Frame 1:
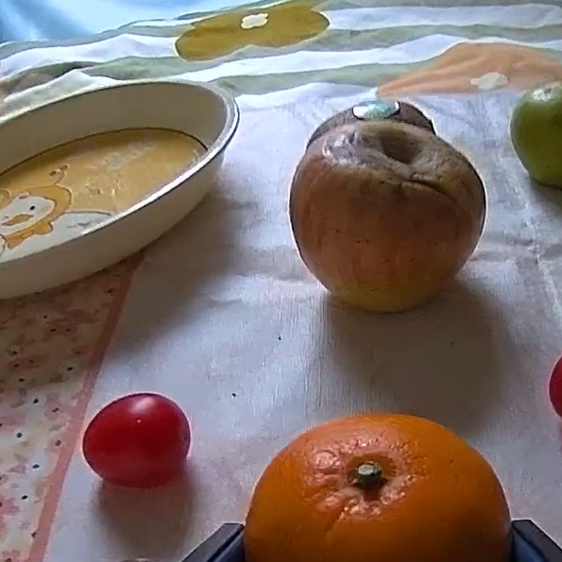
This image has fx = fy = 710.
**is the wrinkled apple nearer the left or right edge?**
right

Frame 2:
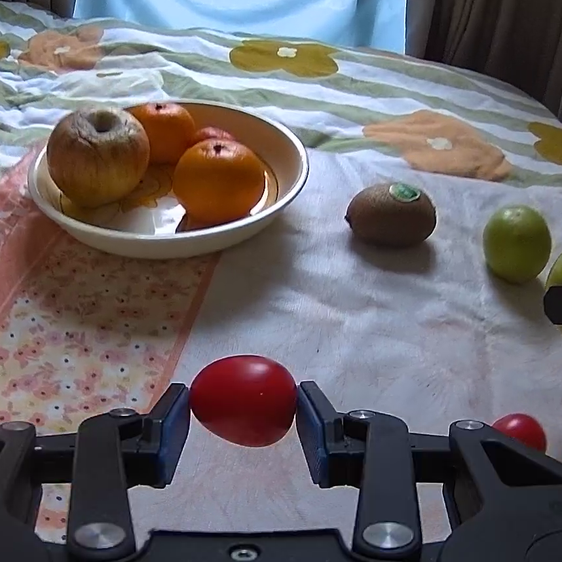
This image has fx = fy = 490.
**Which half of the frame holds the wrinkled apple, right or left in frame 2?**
left

